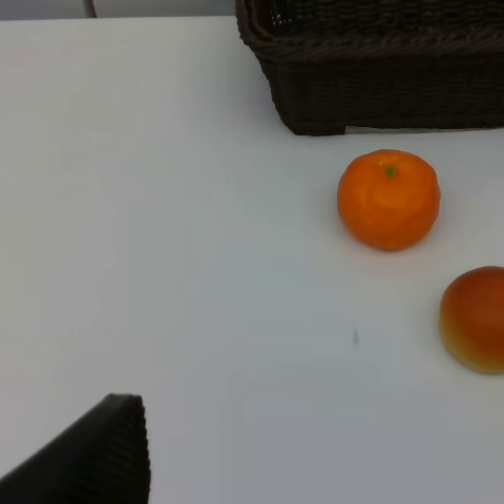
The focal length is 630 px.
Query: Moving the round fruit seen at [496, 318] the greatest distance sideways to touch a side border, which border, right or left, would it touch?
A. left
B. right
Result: A.
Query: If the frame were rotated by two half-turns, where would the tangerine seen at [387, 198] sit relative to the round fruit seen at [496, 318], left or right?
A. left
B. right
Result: A.
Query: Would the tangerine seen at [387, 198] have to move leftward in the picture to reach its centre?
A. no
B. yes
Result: B.
